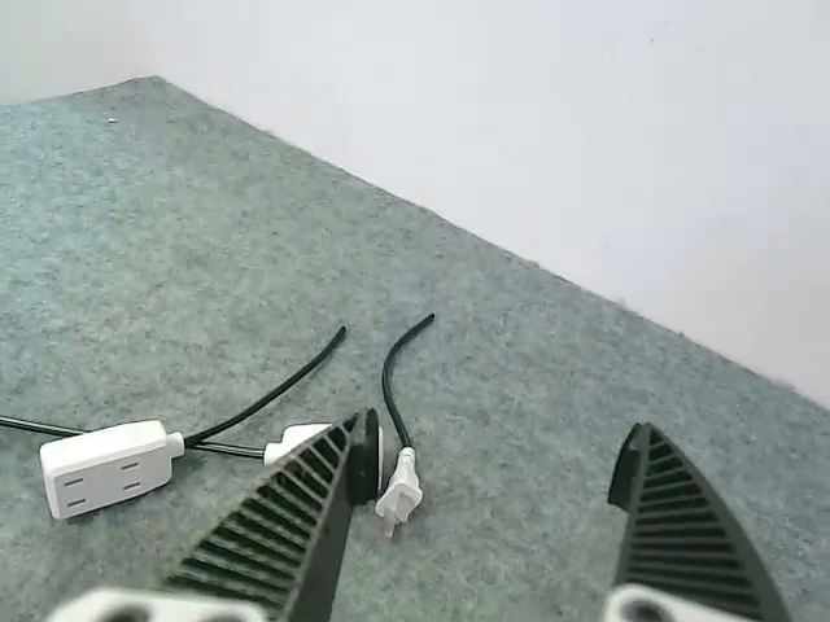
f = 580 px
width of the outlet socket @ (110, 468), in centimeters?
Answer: It's about 3.3 cm across.
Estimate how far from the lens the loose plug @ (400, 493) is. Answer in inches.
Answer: The depth is 10.9 in.
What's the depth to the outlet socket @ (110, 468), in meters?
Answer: About 0.255 m from the camera.
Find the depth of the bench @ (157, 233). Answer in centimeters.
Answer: Roughly 41.8 cm from the viewpoint.
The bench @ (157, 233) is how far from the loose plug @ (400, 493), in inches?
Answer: Somewhere around 10.6 in.
